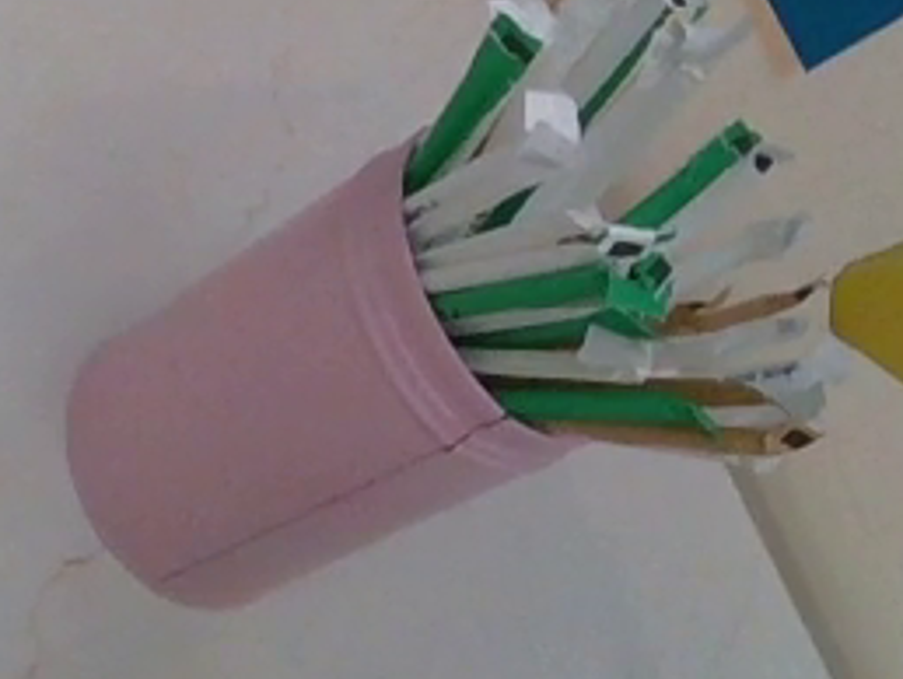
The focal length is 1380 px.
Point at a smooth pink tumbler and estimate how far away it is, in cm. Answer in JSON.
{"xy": [288, 418], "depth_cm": 39.7}
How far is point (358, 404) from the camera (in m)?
0.381
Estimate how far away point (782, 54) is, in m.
0.776
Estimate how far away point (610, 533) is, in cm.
66.3
